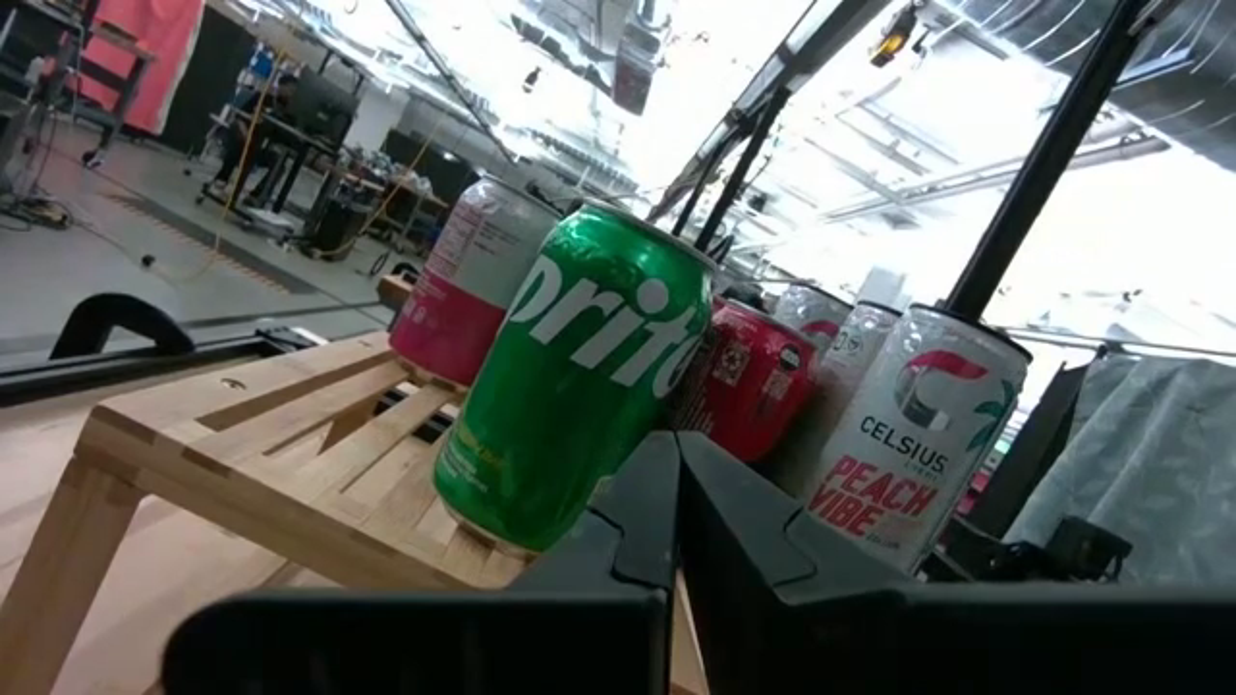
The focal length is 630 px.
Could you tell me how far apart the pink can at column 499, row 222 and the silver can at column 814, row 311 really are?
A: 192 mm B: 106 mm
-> A: 192 mm
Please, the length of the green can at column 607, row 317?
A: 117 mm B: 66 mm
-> A: 117 mm
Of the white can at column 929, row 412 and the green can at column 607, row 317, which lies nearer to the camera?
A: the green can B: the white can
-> A: the green can
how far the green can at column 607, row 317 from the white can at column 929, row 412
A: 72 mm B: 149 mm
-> B: 149 mm
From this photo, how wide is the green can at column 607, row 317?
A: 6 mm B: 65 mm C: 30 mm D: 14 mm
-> B: 65 mm
